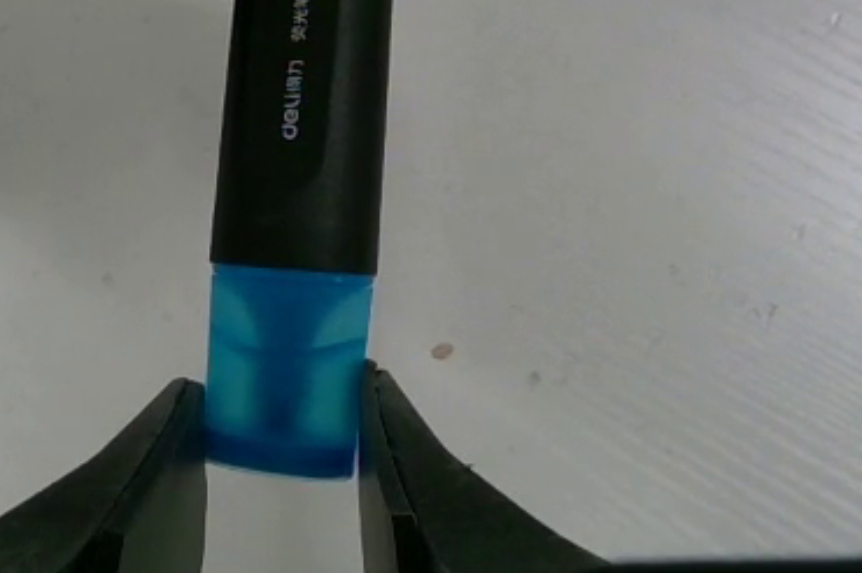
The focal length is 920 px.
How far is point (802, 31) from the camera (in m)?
0.214
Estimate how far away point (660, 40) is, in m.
0.226
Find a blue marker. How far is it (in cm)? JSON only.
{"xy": [294, 255], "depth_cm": 13.5}
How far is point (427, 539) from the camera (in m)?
0.081
